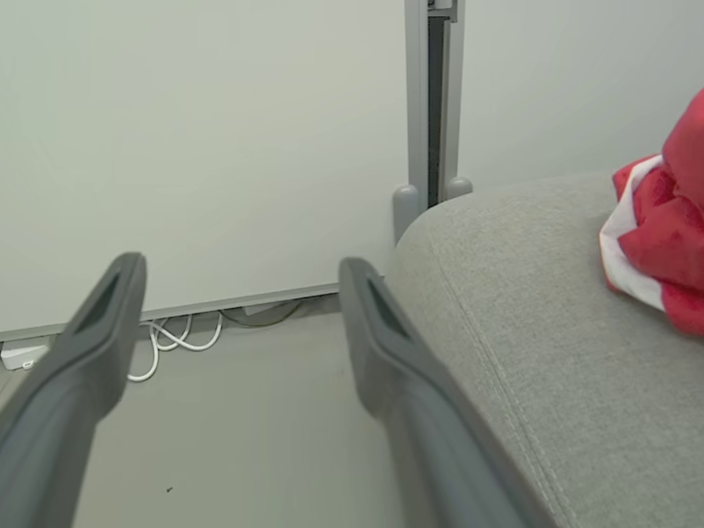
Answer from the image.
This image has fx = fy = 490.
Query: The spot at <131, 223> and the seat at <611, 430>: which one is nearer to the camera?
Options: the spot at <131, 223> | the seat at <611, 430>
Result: the seat at <611, 430>
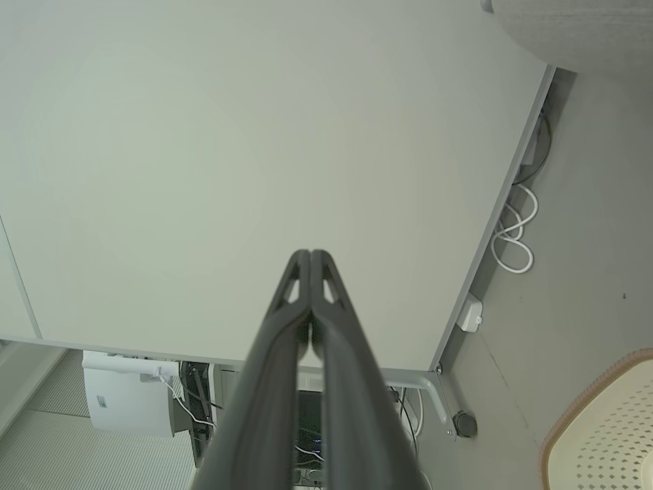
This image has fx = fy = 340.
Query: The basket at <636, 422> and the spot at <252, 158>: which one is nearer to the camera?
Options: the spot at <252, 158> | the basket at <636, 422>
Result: the basket at <636, 422>
